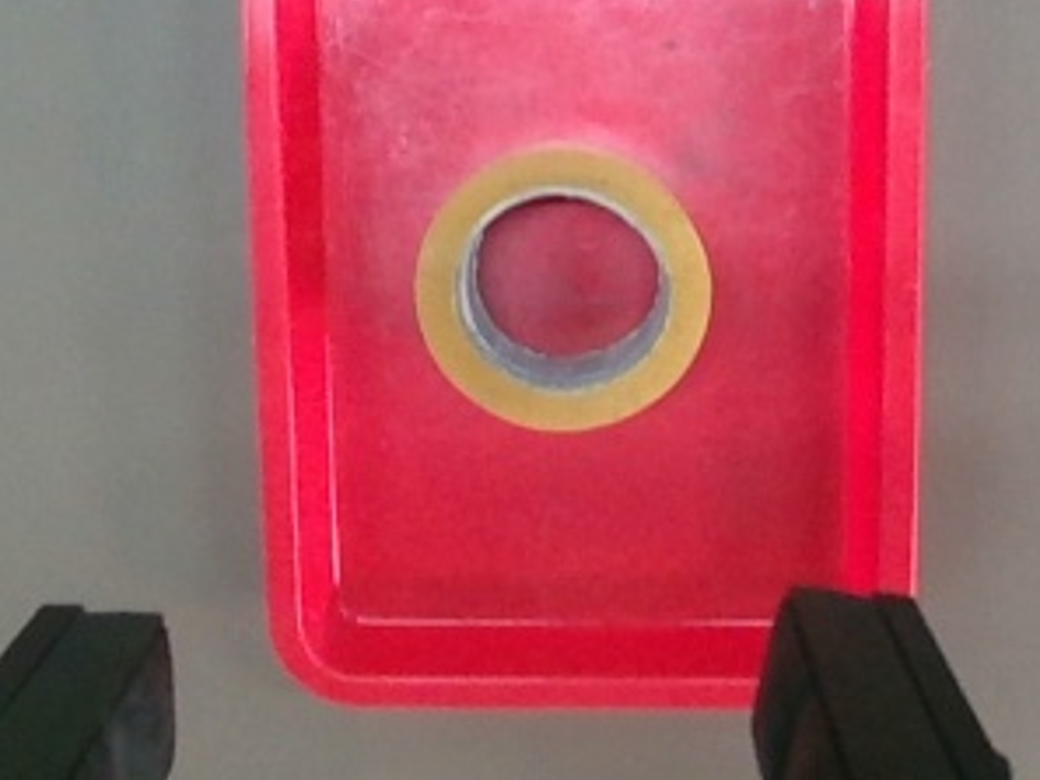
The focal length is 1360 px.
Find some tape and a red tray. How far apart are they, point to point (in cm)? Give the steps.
Tape: at (548, 393), depth ≈ 52.5 cm
Red tray: at (558, 120), depth ≈ 56.0 cm
Offset across the image ≈ 10.8 cm
Depth offset = 56.0 − 52.5 = 3.5 cm
Straight-line distance = √(offset across the image² + depth offset²) = √(10.8² + 3.5²) = 11.4 cm
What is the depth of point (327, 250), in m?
0.570
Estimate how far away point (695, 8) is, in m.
0.551
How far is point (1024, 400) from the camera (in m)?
0.564
